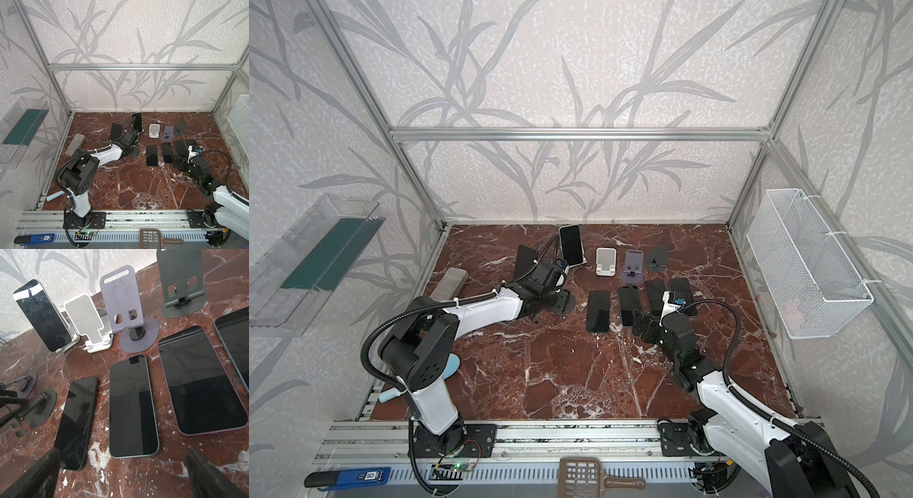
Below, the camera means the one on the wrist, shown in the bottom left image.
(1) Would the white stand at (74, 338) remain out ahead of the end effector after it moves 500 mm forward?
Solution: No.
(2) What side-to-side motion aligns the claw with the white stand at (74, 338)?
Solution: Left: 11.4 cm.
